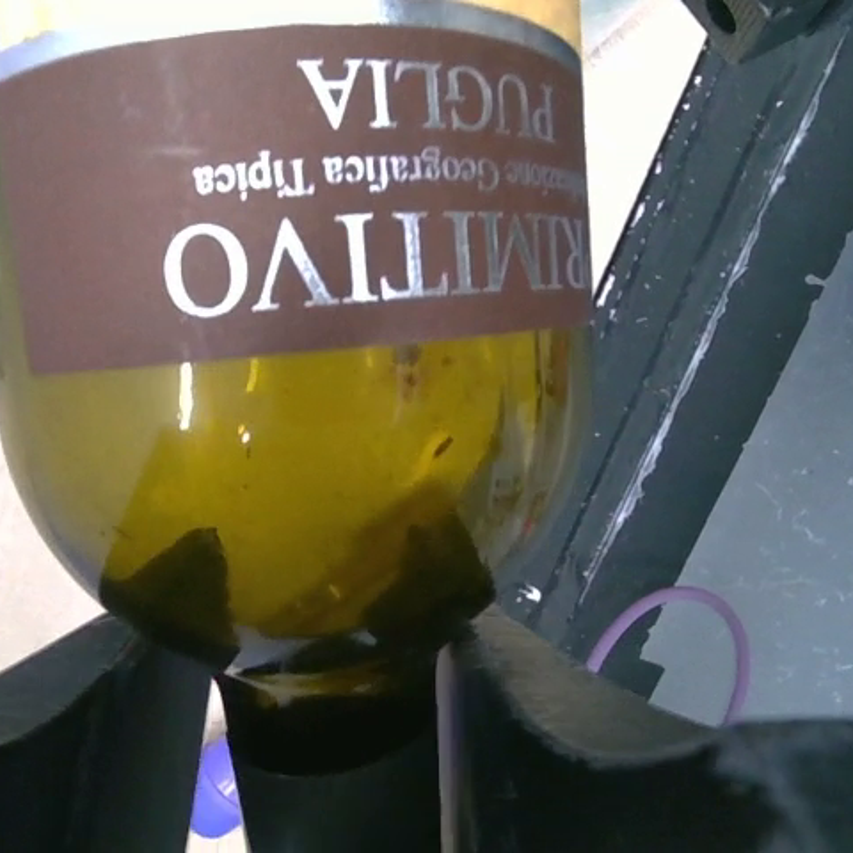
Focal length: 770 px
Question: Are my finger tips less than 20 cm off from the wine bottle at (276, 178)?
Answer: yep

